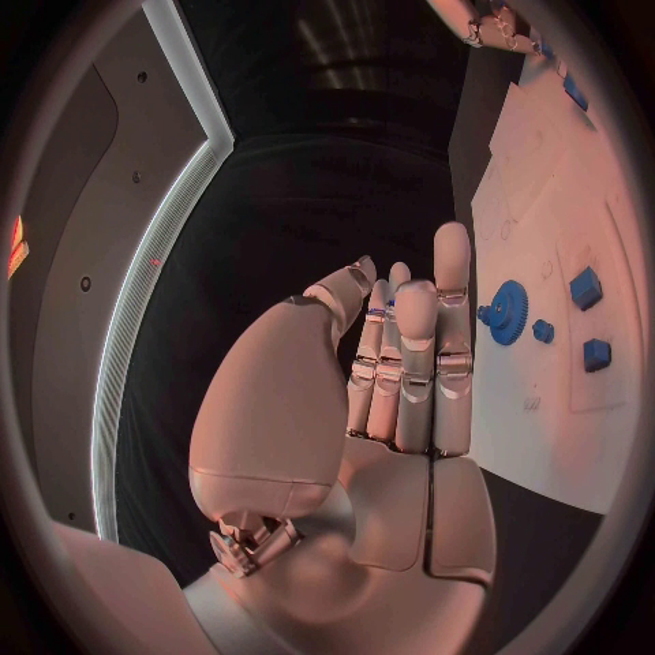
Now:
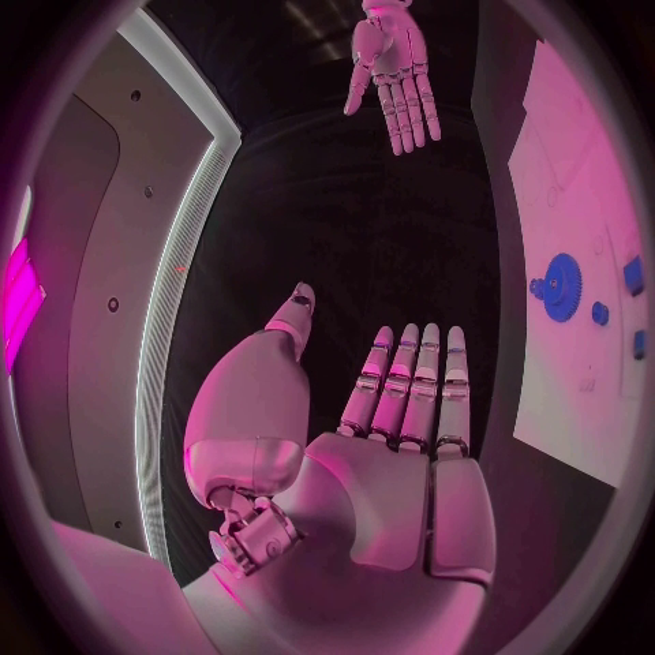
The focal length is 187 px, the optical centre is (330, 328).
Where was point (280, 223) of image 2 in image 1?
[258, 234]
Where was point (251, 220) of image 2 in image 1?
[231, 227]
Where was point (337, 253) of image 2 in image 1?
[309, 271]
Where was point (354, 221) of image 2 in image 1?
[328, 244]
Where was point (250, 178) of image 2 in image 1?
[236, 185]
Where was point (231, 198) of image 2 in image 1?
[215, 202]
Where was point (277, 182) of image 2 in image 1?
[261, 194]
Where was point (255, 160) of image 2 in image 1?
[244, 169]
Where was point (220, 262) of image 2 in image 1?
[196, 263]
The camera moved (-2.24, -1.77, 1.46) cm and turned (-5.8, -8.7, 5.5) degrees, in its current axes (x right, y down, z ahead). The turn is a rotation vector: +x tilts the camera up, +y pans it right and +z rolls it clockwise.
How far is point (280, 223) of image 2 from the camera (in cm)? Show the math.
Match in image 1: (258, 234)
Lens distortion: too large to triangulate
Estimated depth ≈ 82.6 cm
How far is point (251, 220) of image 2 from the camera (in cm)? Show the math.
Match in image 1: (231, 227)
Lens distortion: too large to triangulate
Estimated depth ≈ 91.1 cm
